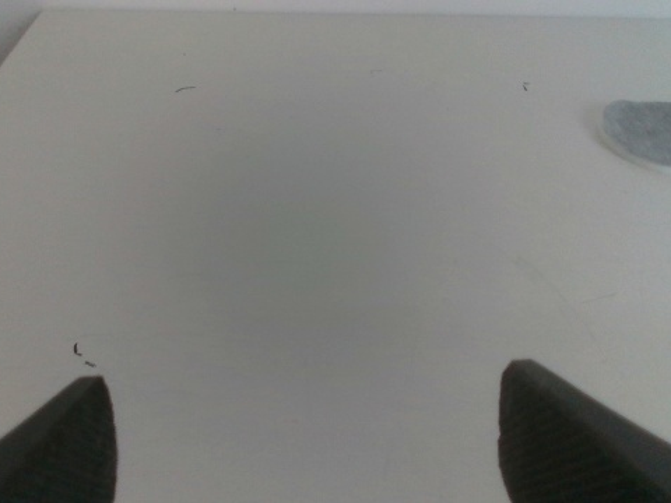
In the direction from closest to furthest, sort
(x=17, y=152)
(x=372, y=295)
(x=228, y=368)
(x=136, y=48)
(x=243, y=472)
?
1. (x=243, y=472)
2. (x=228, y=368)
3. (x=372, y=295)
4. (x=17, y=152)
5. (x=136, y=48)

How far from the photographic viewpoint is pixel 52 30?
21.47 inches

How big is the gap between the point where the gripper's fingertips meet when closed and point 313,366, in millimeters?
154

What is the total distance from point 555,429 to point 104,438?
7.4 cm

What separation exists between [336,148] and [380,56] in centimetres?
15.2

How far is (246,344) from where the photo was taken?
0.28m

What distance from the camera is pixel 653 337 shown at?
0.29 meters

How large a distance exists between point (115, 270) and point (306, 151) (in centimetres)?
14.9

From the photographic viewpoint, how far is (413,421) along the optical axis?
0.832 ft

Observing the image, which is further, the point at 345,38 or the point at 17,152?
the point at 345,38

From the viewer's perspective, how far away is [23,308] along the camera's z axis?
0.29m

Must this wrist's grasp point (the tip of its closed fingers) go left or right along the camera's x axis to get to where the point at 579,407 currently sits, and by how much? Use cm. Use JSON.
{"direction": "right", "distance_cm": 3.9}

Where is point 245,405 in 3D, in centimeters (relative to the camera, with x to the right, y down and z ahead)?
(-3.6, 6.3, 25.4)

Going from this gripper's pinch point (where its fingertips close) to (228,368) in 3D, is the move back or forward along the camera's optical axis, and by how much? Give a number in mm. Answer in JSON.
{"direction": "forward", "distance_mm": 150}

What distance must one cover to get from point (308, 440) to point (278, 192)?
0.17m

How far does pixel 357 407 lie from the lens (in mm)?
257

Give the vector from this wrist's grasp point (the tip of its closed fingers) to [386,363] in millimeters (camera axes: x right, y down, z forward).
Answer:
(25, 20, 156)

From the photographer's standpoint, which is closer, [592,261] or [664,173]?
[592,261]

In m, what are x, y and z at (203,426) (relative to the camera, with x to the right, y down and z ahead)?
(-0.052, 0.069, 0.246)

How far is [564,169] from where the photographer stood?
15.72 inches

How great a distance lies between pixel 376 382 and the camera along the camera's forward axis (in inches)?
10.52

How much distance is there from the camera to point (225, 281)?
30.9cm

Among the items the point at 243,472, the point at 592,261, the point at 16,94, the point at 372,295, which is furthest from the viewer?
the point at 16,94

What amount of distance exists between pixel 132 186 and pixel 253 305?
12.5 cm

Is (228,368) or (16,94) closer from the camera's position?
(228,368)

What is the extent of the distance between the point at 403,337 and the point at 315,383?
0.05 metres

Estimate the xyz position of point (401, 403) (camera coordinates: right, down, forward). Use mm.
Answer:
(27, 62, 260)
